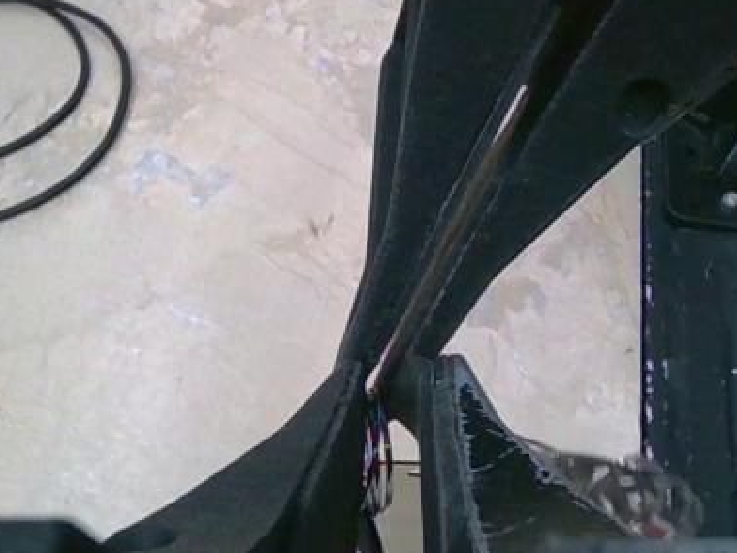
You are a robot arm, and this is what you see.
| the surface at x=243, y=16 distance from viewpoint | 21.7 inches |
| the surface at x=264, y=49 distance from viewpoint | 21.1 inches |
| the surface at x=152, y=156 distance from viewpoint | 19.3 inches |
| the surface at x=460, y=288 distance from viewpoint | 5.4 inches |
